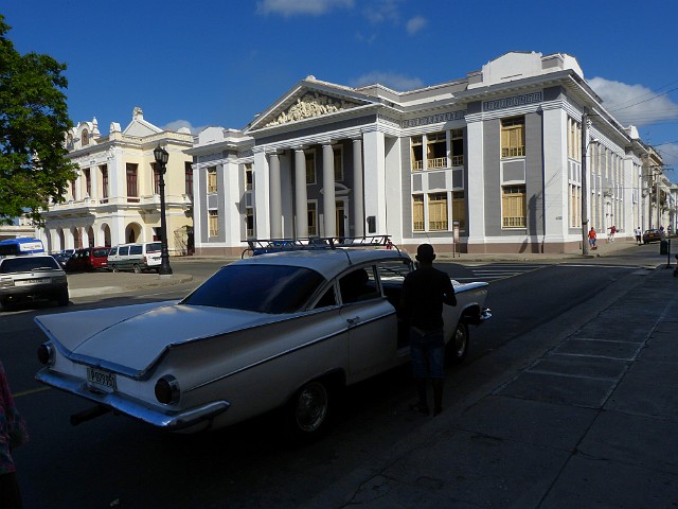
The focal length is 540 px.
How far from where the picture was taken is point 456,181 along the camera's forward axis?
3719cm

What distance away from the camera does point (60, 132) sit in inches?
1089

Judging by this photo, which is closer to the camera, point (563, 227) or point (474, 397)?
point (474, 397)

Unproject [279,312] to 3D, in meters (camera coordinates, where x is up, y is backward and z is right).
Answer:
(-0.48, -4.44, -0.50)

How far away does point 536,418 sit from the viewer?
4824 mm

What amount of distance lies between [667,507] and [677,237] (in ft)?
296

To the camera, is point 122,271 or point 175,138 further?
point 175,138

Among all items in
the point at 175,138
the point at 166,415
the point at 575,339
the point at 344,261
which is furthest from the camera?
the point at 175,138

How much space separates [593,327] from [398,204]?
101 ft

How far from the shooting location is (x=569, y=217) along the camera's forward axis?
34094 millimetres

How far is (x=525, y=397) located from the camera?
542 cm

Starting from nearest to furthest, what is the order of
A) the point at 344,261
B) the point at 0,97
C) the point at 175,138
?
1. the point at 344,261
2. the point at 0,97
3. the point at 175,138

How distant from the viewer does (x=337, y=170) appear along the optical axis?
4200 centimetres

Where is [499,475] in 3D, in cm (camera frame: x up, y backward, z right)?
(-155, -377, 113)

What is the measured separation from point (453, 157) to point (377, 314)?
33.8m

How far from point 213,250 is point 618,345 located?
150ft

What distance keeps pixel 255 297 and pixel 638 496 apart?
10.4ft

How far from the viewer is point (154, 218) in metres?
55.9

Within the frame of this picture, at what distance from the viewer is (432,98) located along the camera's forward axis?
38.0 meters

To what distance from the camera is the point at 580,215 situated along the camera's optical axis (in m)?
37.2

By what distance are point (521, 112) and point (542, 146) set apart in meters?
2.57

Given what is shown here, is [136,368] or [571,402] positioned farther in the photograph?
[571,402]

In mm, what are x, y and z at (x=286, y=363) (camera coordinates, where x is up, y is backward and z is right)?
(-821, -4055, -397)
